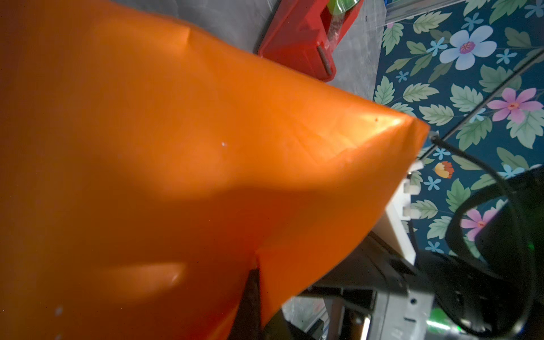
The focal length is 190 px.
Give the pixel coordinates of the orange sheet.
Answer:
[176,162]

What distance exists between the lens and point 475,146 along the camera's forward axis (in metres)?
0.435

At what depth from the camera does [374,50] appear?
1.559 ft

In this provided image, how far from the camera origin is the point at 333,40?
0.650ft

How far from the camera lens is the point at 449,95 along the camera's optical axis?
0.466 meters

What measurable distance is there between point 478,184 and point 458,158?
6.4 cm

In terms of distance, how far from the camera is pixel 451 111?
1.523 feet

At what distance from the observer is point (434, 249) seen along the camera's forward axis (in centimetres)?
48.0

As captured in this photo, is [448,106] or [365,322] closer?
[365,322]

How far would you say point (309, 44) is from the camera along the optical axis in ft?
0.531

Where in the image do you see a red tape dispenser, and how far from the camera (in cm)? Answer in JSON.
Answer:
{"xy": [303, 38], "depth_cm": 16.5}

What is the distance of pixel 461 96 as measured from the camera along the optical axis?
1.484 ft

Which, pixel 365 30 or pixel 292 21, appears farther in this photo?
pixel 365 30

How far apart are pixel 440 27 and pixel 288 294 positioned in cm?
71.6

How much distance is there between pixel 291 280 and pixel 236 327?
28mm

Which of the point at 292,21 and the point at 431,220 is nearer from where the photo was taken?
the point at 292,21

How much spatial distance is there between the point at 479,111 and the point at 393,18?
0.320 meters

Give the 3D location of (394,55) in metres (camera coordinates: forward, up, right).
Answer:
(0.542, 0.314, 0.385)

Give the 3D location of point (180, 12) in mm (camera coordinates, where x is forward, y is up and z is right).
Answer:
(138, 109, -59)
